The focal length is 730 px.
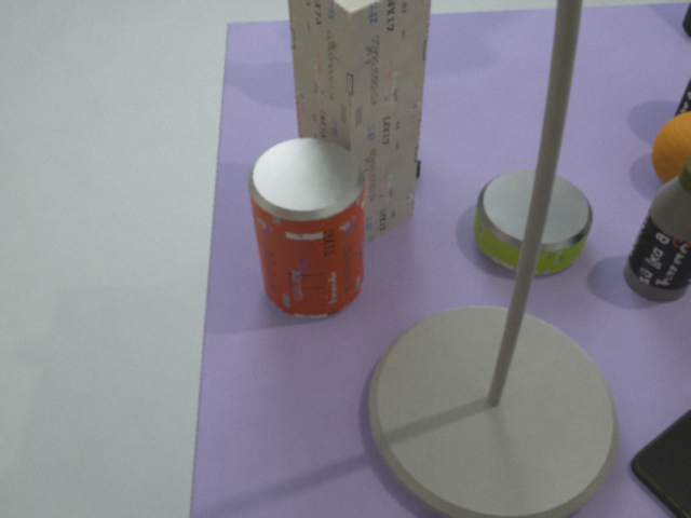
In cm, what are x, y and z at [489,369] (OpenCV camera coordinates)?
(9.3, 7.1, 47.0)

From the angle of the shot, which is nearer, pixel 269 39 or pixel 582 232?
pixel 582 232

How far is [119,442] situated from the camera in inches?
49.74

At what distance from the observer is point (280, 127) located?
65.6cm

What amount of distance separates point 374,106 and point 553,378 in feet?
0.68

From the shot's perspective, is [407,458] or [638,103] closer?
[407,458]

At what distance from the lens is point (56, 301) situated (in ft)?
4.80

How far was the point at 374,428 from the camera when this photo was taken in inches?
17.66

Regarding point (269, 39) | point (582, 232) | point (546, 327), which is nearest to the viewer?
point (546, 327)

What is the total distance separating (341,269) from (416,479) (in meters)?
0.14

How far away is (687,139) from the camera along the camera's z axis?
1.821ft

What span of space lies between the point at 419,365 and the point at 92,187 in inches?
54.25

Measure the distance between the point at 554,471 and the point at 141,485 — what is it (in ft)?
3.11

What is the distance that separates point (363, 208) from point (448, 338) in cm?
10.4

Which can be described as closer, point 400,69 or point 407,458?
point 407,458

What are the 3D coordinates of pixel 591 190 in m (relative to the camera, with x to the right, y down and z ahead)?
(0.202, -0.056, 0.600)

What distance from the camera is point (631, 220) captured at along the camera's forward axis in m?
0.58

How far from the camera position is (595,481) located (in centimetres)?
42.2

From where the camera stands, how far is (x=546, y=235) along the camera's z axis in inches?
20.52

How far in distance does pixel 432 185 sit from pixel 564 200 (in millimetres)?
112

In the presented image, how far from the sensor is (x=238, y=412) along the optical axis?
0.47 m

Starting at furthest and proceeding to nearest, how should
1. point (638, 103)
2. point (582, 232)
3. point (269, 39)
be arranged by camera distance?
1. point (269, 39)
2. point (638, 103)
3. point (582, 232)

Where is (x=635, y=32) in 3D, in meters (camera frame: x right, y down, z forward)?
(0.297, -0.232, 0.746)
